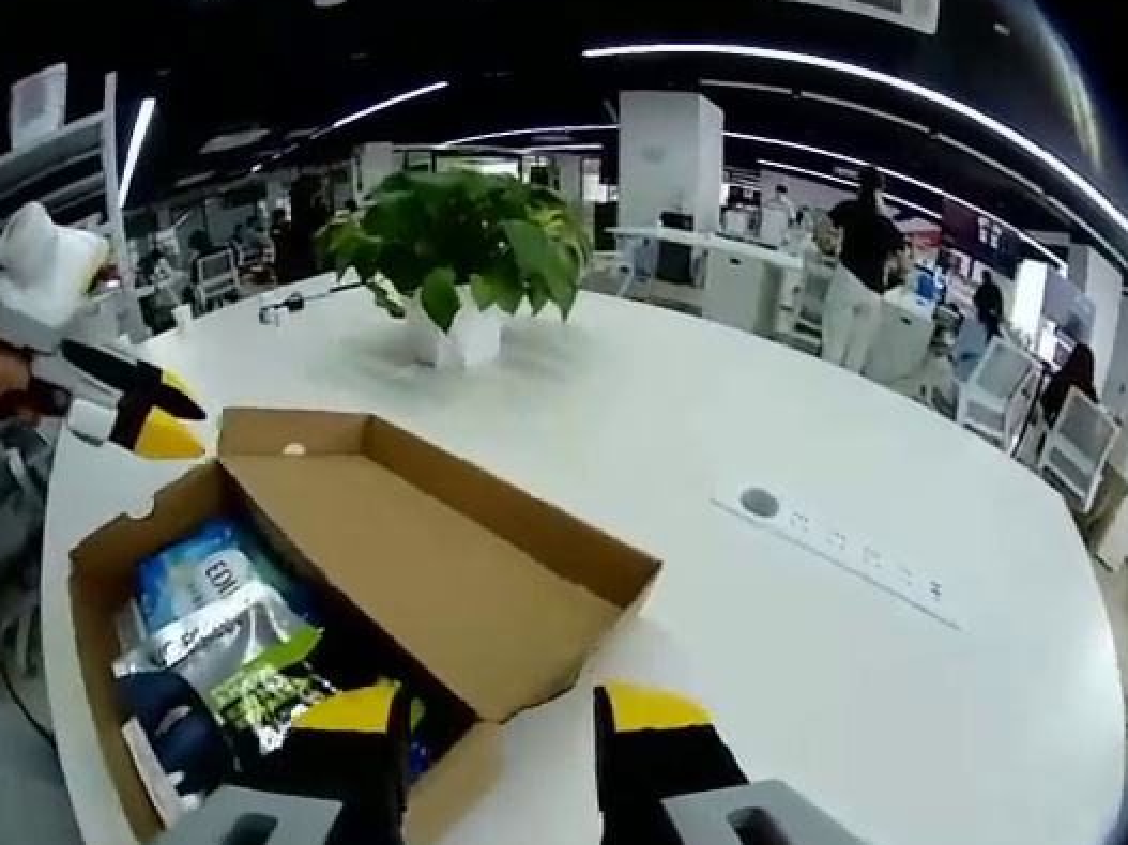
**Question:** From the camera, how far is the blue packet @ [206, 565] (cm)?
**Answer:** Roughly 28.5 centimeters.

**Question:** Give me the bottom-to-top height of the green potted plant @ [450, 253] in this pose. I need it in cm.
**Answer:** I'd say 26.2 centimeters.

